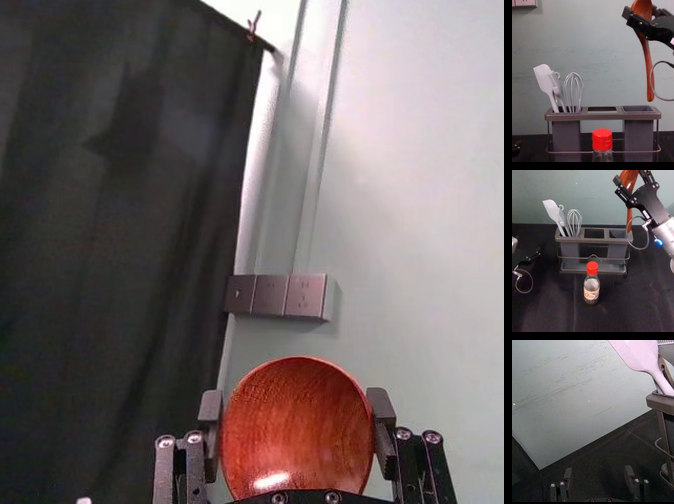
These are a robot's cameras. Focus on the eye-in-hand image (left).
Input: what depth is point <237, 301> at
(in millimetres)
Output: That's 922 millimetres.
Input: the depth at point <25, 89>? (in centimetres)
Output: Its depth is about 76.3 centimetres.
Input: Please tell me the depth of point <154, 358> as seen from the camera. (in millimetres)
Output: 877 millimetres.
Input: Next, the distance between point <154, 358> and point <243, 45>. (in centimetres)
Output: Roughly 81.8 centimetres in a straight line.
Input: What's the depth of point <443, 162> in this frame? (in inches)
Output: The camera is 29.1 inches from point <443, 162>.
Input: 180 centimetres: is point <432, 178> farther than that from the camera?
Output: Nope
